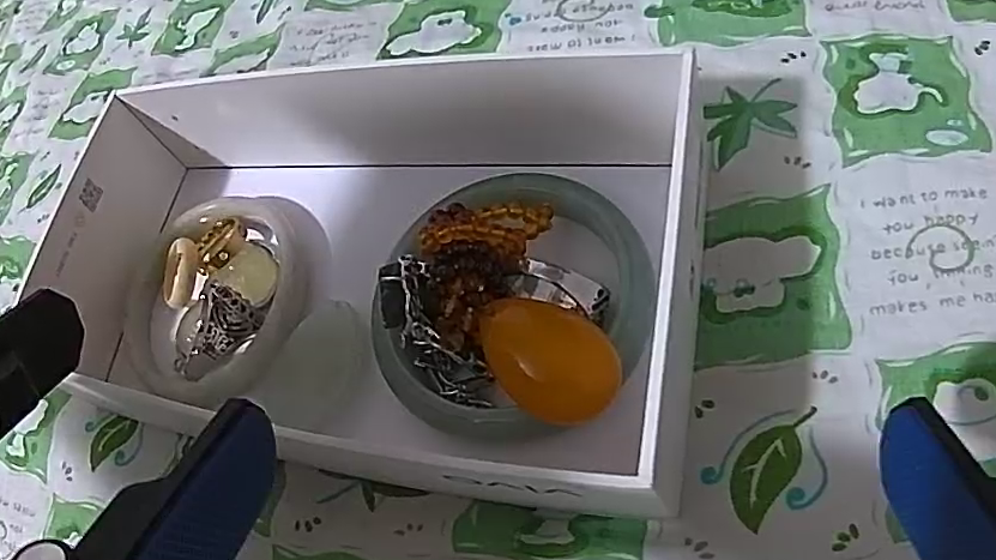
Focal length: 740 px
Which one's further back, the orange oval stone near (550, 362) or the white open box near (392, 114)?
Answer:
The white open box
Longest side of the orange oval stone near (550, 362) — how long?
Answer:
3.3 cm
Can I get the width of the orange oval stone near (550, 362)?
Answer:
2.3 cm
